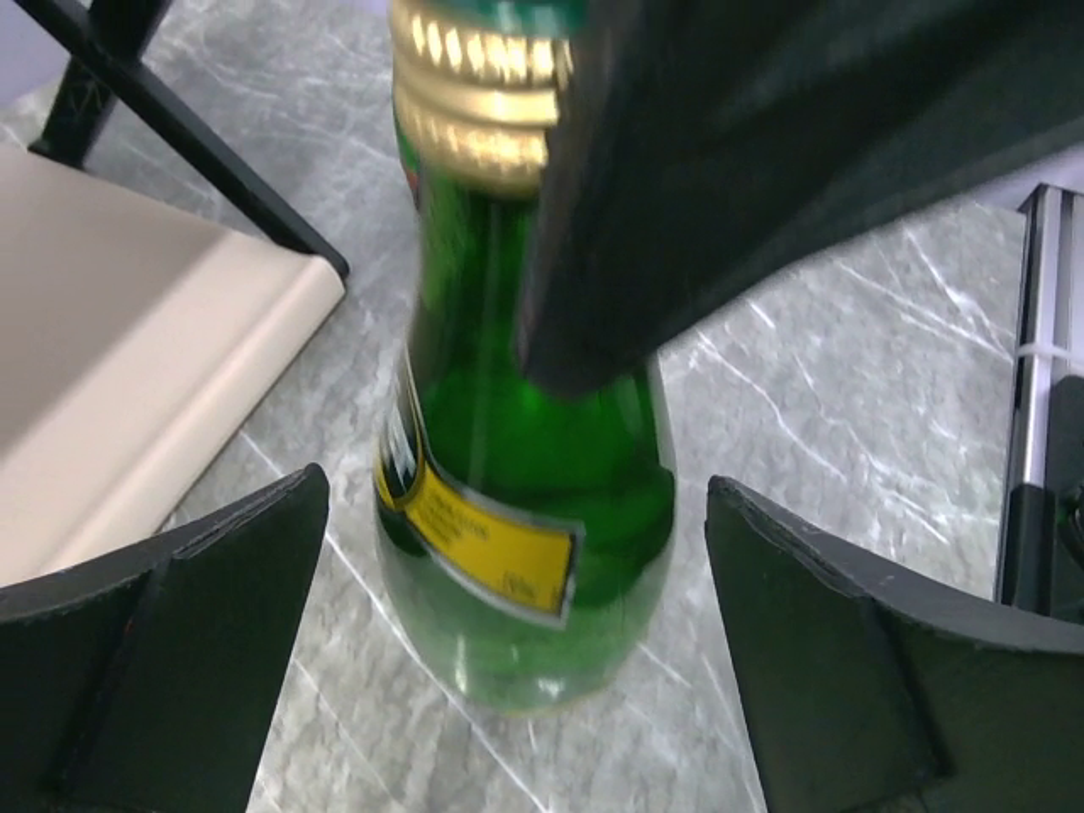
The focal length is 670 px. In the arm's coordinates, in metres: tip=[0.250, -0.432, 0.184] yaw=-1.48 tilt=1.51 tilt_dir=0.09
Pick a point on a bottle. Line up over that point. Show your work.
Bottle: at (525, 500)
Spot straight below the gripper: (510, 678)
Offset right in the picture ≈ 0.003 m
Offset up in the picture ≈ -0.026 m, after correcting for the viewing angle (in raw pixels, the point is above the landing spot)
Picture right, in the arm's axes = (cos(yaw), sin(yaw)) = (cos(-1.48), sin(-1.48)) = (0.091, -0.996)
Picture up, in the arm's axes = (-sin(yaw), cos(yaw)) = (0.996, 0.091)
Move = offset right × picture right + offset up × picture up = 0.003 × (0.091, -0.996) + (-0.026) × (0.996, 0.091) = (-0.026, -0.005) m
Target = tip + move = (0.250, -0.432) + (-0.026, -0.005) = (0.224, -0.437) m
Distance to move = √((-0.026)² + (-0.005)²) = 0.026 m
Lined up already (within 0.02 m)? 0.026 ≥ 0.02, so no
